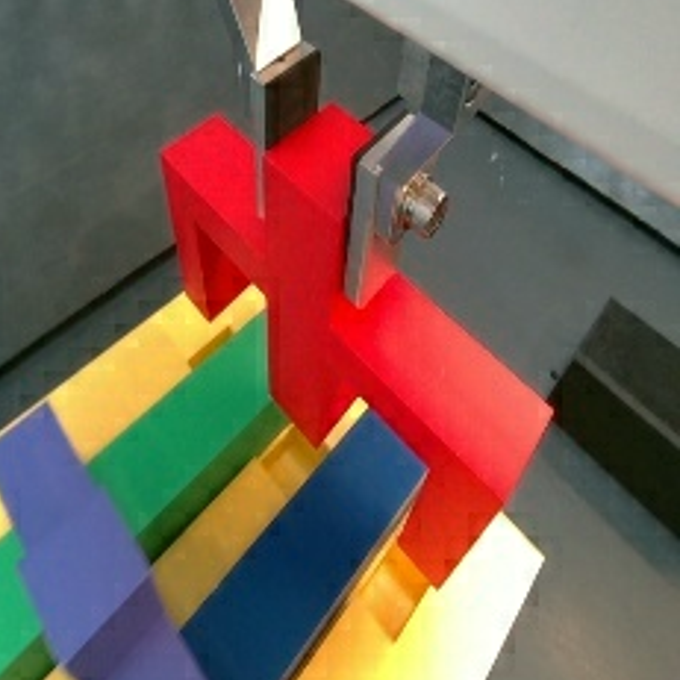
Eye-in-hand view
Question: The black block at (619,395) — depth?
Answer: Depth: 29.1 centimeters.

